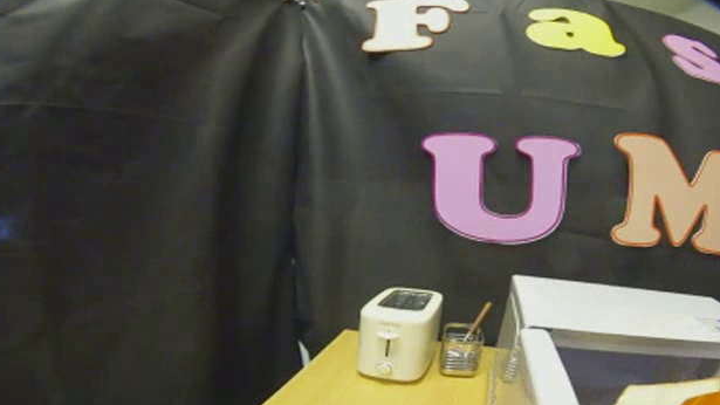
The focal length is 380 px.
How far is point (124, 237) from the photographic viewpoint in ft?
1.495

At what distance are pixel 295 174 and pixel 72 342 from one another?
1.974ft

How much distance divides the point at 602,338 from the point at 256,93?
2.453ft

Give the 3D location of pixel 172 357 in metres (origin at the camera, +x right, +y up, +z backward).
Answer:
(-0.304, -0.266, -0.494)

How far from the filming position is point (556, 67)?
2.244 ft

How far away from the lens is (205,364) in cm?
55.3

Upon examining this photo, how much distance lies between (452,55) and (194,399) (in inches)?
37.02

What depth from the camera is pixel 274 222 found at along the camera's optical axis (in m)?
0.779

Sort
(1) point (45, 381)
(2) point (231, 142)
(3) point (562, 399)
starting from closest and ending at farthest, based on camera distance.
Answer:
(3) point (562, 399) → (1) point (45, 381) → (2) point (231, 142)

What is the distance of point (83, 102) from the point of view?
0.397 m

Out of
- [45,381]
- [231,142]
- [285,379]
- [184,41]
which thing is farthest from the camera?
[285,379]

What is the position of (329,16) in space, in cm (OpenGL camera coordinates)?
(-7.0, 56.2, -86.8)

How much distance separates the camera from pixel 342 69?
2.780 ft

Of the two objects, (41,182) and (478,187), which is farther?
(478,187)

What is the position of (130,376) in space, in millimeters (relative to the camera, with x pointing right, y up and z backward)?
(-342, -268, -416)

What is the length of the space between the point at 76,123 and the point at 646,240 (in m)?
0.988

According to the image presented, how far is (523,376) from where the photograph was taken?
0.269 metres

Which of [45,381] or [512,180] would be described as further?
[512,180]

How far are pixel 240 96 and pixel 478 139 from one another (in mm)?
477

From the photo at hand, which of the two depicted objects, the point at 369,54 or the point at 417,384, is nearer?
the point at 417,384

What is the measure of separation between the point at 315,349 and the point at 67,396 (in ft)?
2.019

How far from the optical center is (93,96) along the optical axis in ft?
1.346

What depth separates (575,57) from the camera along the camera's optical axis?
2.199 feet
